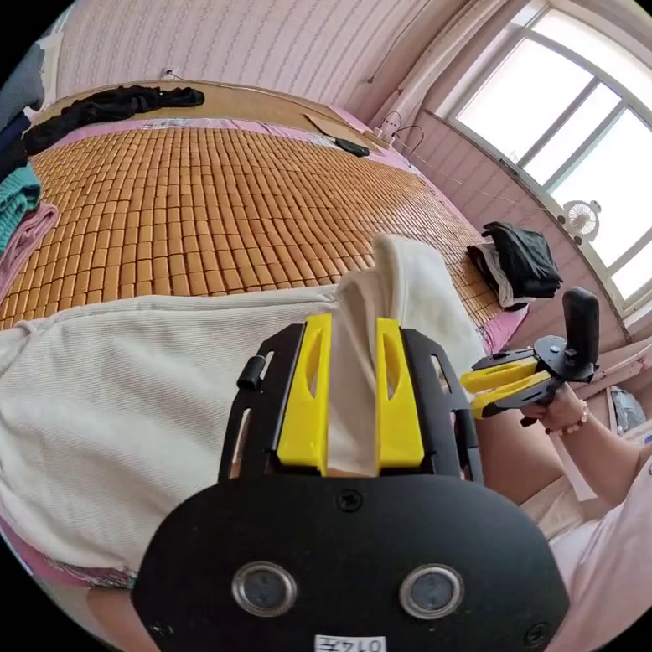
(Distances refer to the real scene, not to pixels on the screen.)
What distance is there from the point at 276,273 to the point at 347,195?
1.116 feet

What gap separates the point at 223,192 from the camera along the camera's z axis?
0.362m

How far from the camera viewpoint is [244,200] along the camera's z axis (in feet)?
1.220

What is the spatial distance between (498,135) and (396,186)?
1293 millimetres

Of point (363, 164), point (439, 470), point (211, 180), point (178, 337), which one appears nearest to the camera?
point (439, 470)

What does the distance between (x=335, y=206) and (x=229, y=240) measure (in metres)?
0.261

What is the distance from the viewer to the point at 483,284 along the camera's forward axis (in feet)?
1.914

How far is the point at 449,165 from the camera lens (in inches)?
49.61

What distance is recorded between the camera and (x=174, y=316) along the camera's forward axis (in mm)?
186

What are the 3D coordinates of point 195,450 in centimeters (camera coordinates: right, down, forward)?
(-10.6, 9.8, 15.9)

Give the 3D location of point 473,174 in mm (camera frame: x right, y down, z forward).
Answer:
(946, -1000, 1152)

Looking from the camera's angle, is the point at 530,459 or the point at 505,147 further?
the point at 505,147

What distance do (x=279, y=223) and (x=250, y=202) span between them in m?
0.071

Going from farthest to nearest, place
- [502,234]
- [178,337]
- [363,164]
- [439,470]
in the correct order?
[363,164]
[502,234]
[178,337]
[439,470]

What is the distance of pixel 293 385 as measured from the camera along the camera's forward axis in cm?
8.4

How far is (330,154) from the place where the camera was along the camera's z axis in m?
0.646

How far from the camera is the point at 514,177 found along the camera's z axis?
94.9 centimetres

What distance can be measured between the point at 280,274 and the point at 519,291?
635 mm

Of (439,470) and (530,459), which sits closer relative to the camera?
(439,470)

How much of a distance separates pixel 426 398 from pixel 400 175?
1022mm

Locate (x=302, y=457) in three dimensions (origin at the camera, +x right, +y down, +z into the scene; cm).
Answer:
(-0.8, 3.8, 6.3)

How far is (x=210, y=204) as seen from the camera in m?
0.336
